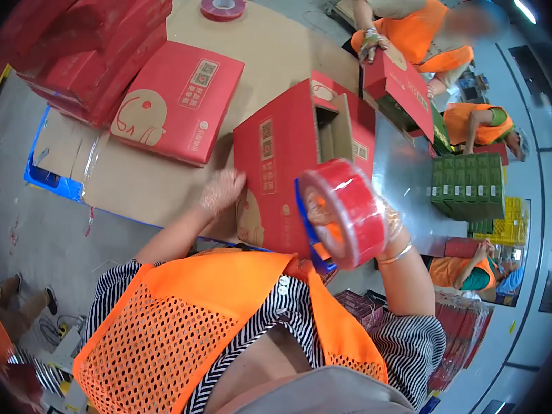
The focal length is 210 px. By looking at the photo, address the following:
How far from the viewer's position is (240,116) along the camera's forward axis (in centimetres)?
59.3

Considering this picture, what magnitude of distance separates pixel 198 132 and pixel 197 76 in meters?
0.163

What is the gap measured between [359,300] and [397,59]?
5.439 feet

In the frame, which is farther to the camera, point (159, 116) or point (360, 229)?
point (159, 116)

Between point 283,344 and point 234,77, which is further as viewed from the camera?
point 234,77

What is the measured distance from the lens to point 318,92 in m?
0.593

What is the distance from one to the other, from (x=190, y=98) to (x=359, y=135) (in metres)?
0.553

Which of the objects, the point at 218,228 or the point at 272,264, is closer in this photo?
the point at 272,264

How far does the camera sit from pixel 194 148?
45.2 cm

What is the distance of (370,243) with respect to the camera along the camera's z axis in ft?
0.602

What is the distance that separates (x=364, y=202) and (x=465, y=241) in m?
1.775

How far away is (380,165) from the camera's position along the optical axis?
0.846 meters

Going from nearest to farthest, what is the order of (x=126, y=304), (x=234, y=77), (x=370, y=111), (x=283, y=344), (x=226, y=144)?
(x=126, y=304), (x=283, y=344), (x=234, y=77), (x=226, y=144), (x=370, y=111)

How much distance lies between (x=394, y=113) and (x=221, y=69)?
58.3 centimetres

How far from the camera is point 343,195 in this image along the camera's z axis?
0.590ft

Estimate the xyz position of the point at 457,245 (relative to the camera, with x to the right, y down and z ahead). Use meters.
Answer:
(1.422, 0.307, 1.179)

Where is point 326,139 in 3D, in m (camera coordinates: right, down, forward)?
(0.106, -0.141, 0.422)

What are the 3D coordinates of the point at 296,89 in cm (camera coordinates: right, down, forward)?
(3.8, -20.6, 33.2)

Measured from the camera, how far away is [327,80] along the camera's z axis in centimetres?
62.7

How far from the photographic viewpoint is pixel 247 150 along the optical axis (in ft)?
1.636

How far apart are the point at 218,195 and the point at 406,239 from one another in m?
0.352

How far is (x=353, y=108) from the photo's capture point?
646 mm

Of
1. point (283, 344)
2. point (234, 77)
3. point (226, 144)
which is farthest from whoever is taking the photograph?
point (226, 144)
